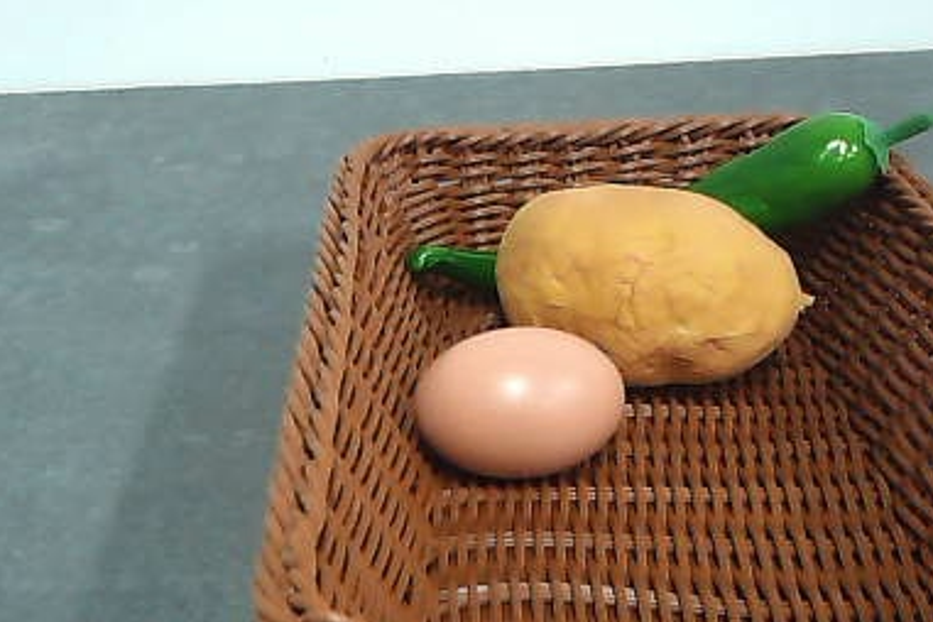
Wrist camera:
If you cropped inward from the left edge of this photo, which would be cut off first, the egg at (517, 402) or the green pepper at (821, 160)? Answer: The egg
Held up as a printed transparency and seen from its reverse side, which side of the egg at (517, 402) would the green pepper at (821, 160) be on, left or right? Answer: Left
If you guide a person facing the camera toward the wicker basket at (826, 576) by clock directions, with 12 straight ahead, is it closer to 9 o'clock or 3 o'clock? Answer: 9 o'clock
